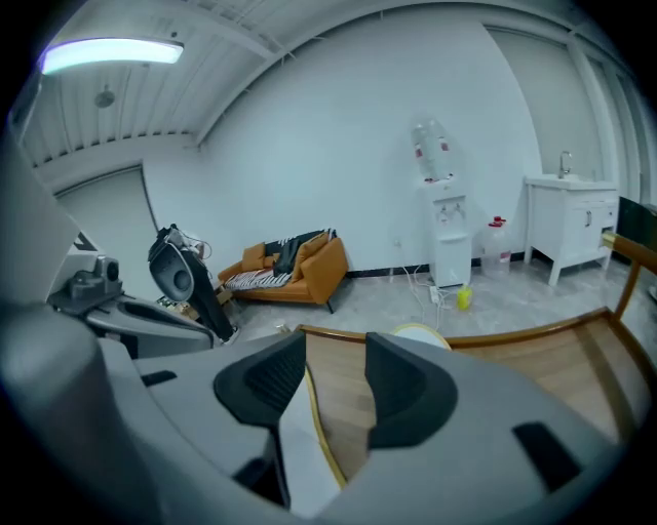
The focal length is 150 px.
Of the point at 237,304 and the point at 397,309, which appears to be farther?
the point at 237,304

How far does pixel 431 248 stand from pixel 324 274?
92.7 centimetres

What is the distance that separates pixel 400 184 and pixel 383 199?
20.3cm

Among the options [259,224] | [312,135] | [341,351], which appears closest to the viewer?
[341,351]

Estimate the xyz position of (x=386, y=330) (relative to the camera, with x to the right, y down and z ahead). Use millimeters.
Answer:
(370, 496, 983)

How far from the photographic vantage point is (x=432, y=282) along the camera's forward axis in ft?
4.09

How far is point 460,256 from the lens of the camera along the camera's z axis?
0.99 metres

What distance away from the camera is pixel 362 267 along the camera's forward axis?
170.0 centimetres

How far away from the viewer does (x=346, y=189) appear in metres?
1.39

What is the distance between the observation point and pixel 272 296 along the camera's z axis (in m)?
1.47

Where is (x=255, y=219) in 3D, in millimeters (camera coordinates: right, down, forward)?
(-1088, -551, 1989)

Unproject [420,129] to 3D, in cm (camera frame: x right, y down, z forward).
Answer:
(60.5, -90.1, 79.7)

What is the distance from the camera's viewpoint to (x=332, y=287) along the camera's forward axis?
4.523 ft

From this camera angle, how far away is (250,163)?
1636 millimetres

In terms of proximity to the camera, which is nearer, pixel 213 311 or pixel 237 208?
pixel 213 311

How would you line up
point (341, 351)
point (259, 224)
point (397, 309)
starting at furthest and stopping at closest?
point (259, 224)
point (397, 309)
point (341, 351)

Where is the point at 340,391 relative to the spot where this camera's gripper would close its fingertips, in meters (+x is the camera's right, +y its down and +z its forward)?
(0.017, 0.130, 0.069)

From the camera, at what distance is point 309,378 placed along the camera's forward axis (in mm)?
199

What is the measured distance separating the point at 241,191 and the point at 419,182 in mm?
2150

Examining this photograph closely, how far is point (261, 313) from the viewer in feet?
5.49

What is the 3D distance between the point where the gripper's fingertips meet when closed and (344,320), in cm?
119.3

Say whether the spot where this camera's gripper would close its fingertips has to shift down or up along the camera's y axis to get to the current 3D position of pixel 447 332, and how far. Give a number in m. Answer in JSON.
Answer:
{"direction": "down", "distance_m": 0.406}

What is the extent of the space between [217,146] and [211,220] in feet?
3.86

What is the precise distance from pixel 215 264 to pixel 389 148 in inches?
104.66

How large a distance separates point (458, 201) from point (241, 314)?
8.197ft

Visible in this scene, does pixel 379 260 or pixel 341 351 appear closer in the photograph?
pixel 341 351

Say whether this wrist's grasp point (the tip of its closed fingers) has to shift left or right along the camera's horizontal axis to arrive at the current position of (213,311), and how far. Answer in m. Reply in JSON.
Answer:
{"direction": "left", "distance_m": 1.133}
